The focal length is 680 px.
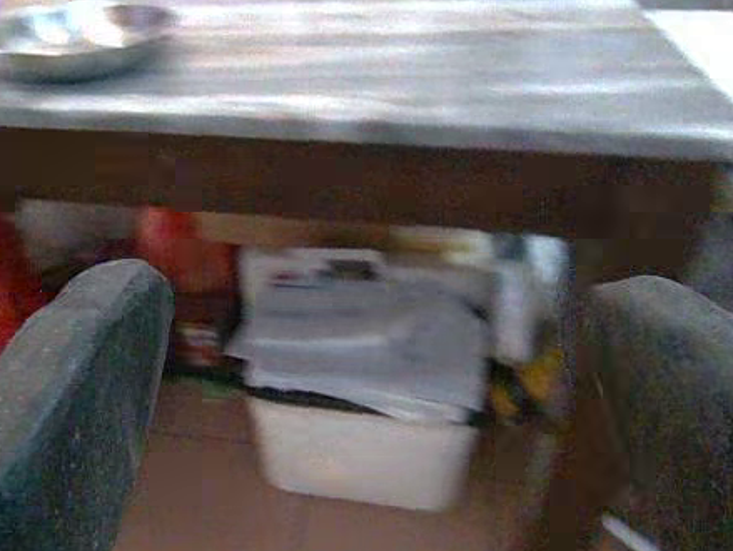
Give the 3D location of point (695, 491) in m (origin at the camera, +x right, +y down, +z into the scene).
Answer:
(0.036, 0.024, 0.079)

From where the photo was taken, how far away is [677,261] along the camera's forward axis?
468 millimetres

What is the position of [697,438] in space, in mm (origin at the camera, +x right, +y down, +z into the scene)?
(36, 18, 78)

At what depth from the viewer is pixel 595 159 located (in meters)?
0.427

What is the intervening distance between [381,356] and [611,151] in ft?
1.848

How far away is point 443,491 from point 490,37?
66.6 cm

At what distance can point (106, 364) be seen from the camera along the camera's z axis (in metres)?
0.074

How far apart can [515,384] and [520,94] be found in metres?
0.708

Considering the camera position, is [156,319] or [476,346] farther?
[476,346]

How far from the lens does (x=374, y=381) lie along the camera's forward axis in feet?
2.971

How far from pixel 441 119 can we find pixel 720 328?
352 millimetres

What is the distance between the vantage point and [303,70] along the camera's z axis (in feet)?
1.634

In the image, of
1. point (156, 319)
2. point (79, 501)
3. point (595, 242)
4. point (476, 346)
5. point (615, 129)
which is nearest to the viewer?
point (79, 501)

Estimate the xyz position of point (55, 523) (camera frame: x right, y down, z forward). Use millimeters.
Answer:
(-30, 24, 63)

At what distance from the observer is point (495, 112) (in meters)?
0.428

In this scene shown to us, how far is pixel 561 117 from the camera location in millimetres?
424

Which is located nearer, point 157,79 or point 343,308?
point 157,79

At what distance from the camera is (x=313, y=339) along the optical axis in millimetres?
933

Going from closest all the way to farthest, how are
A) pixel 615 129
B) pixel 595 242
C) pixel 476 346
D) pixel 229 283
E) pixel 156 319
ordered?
pixel 156 319
pixel 615 129
pixel 595 242
pixel 476 346
pixel 229 283

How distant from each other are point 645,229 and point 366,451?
60.4 cm

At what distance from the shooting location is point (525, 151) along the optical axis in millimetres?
428

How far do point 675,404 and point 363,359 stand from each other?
852mm
